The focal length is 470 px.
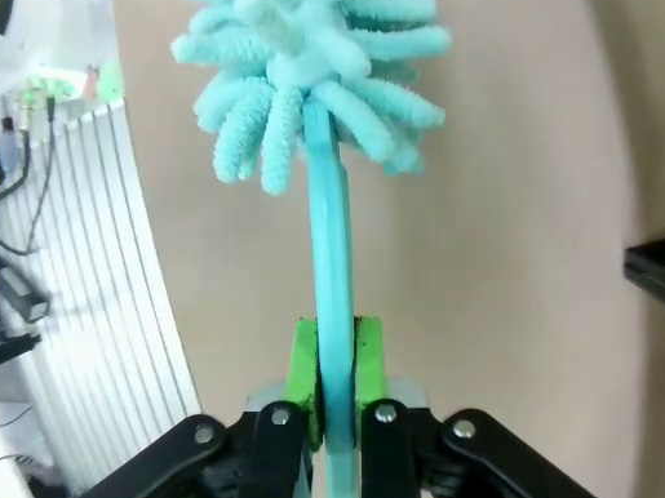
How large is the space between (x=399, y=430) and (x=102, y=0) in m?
0.670

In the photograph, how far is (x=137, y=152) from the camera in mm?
404

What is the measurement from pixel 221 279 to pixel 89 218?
1.063 ft

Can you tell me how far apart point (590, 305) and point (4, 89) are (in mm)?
733

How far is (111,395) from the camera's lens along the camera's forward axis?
64.0 cm

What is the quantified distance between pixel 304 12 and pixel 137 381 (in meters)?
0.646

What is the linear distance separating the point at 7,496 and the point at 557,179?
974mm

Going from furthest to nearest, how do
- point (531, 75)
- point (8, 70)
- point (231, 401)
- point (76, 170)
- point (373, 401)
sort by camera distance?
point (76, 170) → point (8, 70) → point (231, 401) → point (531, 75) → point (373, 401)

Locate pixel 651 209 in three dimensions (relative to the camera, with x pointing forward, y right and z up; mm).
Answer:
(305, 250, 29)

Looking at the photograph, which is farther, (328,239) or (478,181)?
(478,181)

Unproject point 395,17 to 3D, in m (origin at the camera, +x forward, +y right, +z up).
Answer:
(0.100, 0.015, 0.055)

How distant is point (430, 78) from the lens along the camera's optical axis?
33.1 centimetres

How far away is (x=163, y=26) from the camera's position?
377 mm

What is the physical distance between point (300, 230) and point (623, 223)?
25.9cm

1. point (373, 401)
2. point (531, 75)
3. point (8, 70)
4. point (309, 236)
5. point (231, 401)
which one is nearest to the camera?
point (373, 401)

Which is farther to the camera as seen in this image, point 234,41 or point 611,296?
point 611,296

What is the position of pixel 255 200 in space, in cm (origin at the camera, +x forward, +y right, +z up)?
(38.2, -6.4, 4.0)

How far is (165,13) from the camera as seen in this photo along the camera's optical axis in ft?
1.227

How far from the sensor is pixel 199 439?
95 millimetres

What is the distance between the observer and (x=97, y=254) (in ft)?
1.988

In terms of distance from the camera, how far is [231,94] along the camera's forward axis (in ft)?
0.361

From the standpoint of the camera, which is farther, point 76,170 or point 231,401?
point 76,170

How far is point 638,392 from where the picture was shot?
32.8 centimetres
